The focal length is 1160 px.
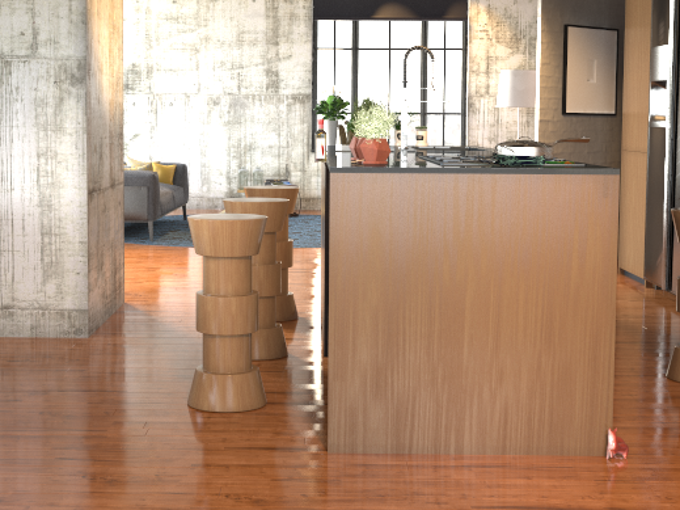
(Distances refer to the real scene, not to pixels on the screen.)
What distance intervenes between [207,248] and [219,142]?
13.1 m

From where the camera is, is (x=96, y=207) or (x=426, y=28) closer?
(x=96, y=207)

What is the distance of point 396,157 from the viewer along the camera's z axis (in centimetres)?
624

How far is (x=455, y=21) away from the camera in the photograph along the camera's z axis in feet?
61.2

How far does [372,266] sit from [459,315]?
43cm

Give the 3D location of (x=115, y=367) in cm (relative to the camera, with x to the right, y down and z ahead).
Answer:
(-132, 66, 681)

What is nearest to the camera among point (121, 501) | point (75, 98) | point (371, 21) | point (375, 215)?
point (121, 501)

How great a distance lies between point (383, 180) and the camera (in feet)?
16.5

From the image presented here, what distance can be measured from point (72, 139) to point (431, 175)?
3.36 m

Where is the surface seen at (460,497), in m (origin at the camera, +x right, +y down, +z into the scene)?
(0.47, 0.94, 4.59)

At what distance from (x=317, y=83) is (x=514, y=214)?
45.8ft

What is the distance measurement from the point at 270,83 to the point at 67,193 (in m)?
11.3

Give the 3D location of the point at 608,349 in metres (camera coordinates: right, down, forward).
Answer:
(1.17, 0.41, 5.13)

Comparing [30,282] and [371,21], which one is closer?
[30,282]

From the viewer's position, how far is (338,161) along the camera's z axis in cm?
560

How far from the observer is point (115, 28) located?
28.3 feet

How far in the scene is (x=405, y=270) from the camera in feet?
16.6

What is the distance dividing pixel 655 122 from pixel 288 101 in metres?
9.55

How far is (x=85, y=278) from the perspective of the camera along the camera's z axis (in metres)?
7.68

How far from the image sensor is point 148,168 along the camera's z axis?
14.0 meters

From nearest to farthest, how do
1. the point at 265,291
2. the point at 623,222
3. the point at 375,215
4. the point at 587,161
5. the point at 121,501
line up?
the point at 121,501 < the point at 375,215 < the point at 265,291 < the point at 623,222 < the point at 587,161

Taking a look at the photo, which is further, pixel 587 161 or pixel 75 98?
pixel 587 161

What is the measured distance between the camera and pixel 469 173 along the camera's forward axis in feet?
16.5
